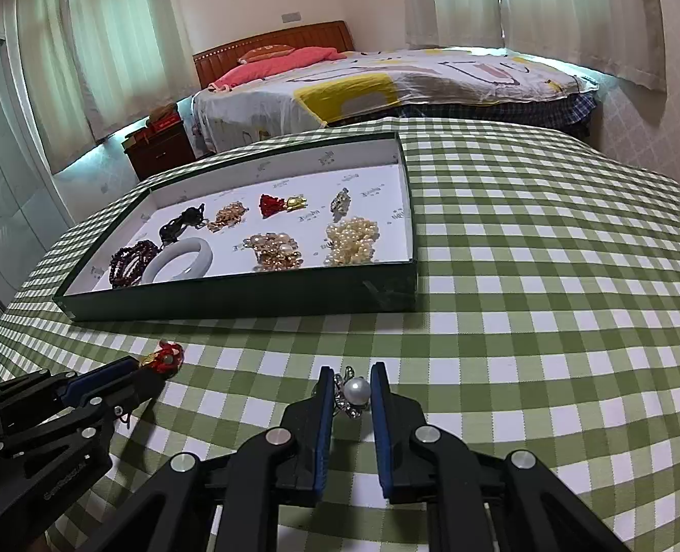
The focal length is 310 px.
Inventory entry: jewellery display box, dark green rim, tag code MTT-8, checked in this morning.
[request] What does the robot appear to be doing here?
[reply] It seems to be sorting pieces of jewellery into or out of a shallow box.
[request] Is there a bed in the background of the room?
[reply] Yes, there is a bed at the back of the room.
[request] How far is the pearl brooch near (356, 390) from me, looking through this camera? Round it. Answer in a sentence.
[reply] The pearl brooch near (356, 390) sits about 12 centimetres away.
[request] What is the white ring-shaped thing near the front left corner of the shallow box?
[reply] It looks like a smooth white bangle.
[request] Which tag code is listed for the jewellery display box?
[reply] The listed tag code is MTT-8.
